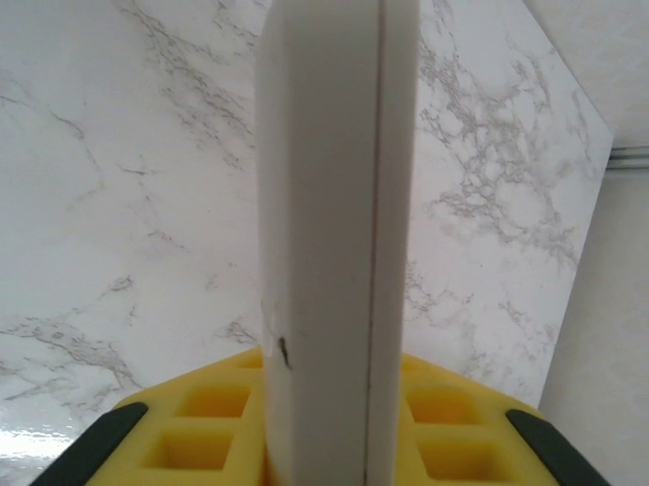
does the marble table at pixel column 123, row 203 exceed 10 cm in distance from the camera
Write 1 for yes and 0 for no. 1
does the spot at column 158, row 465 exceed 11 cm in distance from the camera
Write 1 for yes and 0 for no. 0
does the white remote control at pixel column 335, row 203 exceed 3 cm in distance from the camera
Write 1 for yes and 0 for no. 1
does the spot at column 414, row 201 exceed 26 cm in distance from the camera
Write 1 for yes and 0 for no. 1
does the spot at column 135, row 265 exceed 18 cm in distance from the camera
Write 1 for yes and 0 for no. 1
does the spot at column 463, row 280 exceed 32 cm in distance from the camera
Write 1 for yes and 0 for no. 1
